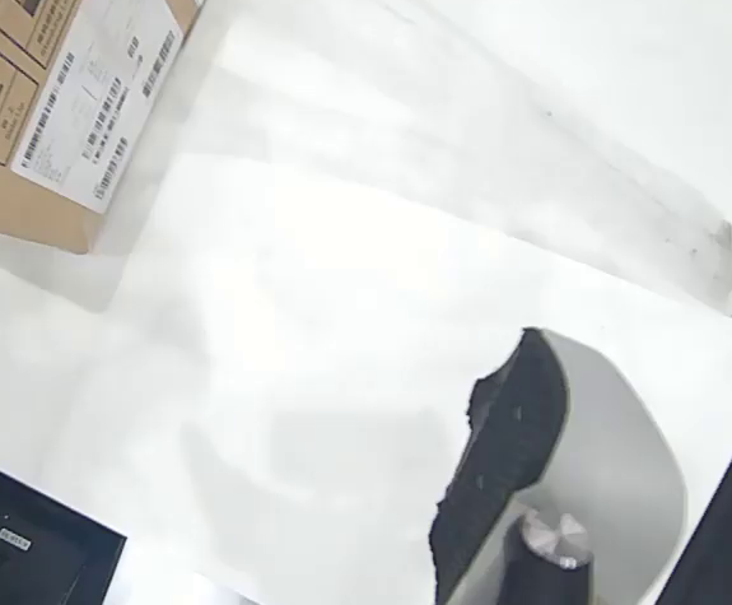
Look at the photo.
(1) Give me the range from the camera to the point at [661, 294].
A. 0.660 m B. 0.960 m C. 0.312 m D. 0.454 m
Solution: C
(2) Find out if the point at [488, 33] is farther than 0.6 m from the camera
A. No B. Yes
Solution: A
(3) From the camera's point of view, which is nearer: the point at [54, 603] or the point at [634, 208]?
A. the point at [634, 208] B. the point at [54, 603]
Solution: A
